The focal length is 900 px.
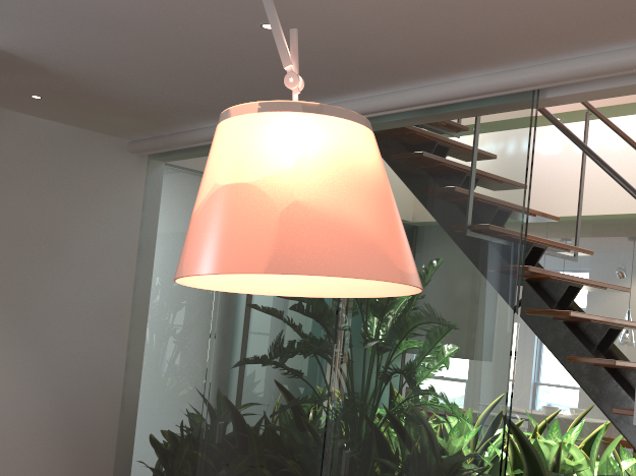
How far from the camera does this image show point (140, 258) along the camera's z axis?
17.1 ft

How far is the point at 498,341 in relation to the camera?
3198 mm

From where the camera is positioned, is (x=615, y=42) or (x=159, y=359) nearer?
(x=615, y=42)

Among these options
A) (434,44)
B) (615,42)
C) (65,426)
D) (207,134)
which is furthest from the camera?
(65,426)

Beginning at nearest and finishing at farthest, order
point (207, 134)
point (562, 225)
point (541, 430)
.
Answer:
point (207, 134) → point (541, 430) → point (562, 225)

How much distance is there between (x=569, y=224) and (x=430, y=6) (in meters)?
3.50

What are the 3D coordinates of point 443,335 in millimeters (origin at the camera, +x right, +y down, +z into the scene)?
(474, 368, 3392)

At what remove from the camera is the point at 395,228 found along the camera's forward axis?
1.22m

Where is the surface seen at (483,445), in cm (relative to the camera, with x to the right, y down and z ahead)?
(59, 74, 317)

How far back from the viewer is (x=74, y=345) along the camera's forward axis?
4.97 m

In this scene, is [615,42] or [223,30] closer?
[615,42]

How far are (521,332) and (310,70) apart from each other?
10.5 ft

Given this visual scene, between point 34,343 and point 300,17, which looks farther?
point 34,343

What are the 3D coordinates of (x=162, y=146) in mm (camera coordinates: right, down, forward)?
(-843, -491, 4964)

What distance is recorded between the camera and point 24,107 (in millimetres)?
4664

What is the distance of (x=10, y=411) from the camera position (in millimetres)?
4718

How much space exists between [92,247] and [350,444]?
6.94 feet

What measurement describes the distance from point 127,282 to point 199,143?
0.97 meters

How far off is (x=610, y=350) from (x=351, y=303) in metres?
1.07

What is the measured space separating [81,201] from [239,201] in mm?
4035

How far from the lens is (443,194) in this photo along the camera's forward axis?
3502mm

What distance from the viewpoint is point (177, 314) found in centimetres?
483

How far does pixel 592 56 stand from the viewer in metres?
2.97
